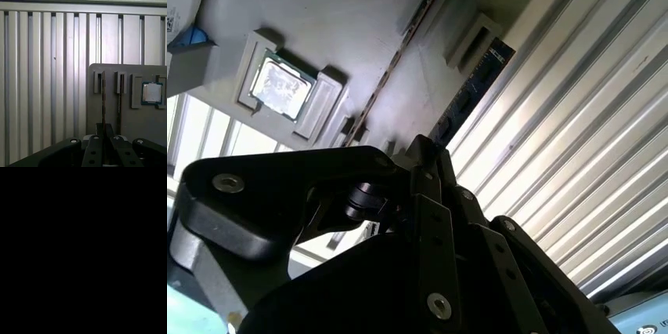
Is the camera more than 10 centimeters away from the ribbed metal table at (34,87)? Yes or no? Yes.
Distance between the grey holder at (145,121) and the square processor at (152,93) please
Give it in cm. 5.3 centimeters.
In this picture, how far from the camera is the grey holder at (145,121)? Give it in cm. 23.3 centimeters.
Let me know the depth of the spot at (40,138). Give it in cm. 24.4 centimeters.
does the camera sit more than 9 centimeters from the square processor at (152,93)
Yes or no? Yes.
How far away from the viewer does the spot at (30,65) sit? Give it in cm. 24.5 centimeters.
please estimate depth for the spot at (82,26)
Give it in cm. 24.2 centimeters.
